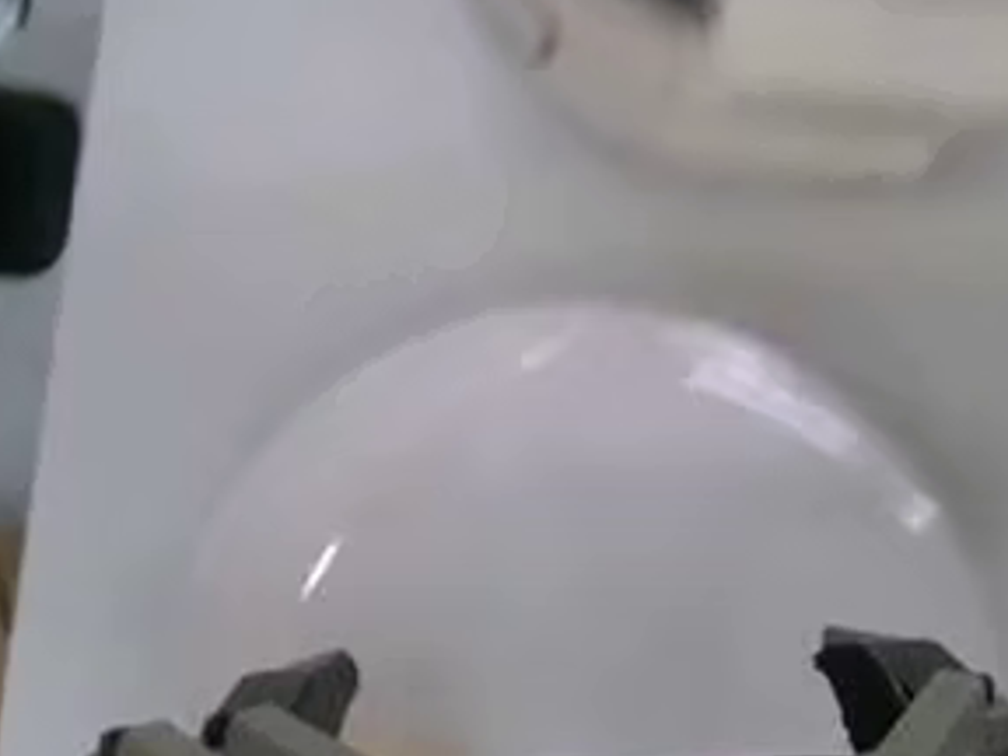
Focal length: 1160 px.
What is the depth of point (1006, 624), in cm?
45.5
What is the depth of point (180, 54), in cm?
48.6
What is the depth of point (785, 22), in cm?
28.8
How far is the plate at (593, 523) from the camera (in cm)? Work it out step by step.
Real size: about 28.5 cm
Edges: (208, 535), (950, 535)
Size in pixels = 950 - 208 = 742 px
Distance from the camera = focal length * real size / size in pixels = 1160 * 28.5 / 742 = 44.6 cm
